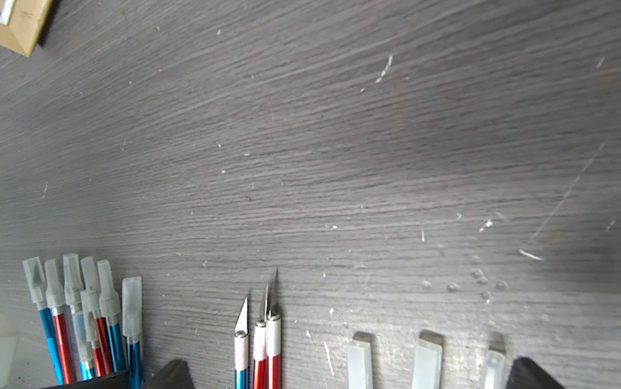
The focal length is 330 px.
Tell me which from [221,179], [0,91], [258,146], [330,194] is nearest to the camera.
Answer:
[330,194]

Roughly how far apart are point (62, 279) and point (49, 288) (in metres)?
0.014

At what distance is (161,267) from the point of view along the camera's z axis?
26.0cm

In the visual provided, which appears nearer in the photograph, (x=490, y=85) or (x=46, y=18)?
(x=490, y=85)

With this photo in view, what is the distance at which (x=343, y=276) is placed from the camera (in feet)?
0.540

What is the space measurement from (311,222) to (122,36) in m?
0.186

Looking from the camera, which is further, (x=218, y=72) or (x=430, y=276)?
(x=218, y=72)

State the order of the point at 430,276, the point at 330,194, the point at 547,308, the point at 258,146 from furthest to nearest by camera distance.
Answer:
the point at 258,146 > the point at 330,194 > the point at 430,276 > the point at 547,308

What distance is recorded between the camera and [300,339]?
0.189m

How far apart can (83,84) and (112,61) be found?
4.9cm

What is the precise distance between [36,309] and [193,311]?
24.8cm

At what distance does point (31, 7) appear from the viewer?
0.875ft

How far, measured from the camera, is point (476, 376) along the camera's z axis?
132mm

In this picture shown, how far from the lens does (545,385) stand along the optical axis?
0.074m

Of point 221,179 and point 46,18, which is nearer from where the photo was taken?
point 221,179

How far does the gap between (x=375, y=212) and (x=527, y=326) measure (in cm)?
7.4

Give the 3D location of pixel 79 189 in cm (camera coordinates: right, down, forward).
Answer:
(-19.5, -0.5, 31.6)

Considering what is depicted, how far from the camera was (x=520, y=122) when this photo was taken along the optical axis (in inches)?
4.28

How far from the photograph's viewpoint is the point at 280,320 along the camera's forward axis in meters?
0.192

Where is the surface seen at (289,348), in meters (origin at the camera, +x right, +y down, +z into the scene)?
(-0.011, 0.082, 0.195)

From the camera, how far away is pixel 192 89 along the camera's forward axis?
20.9 cm

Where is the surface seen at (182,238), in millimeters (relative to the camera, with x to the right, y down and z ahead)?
(-85, 27, 239)

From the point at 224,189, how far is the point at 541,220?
0.166m
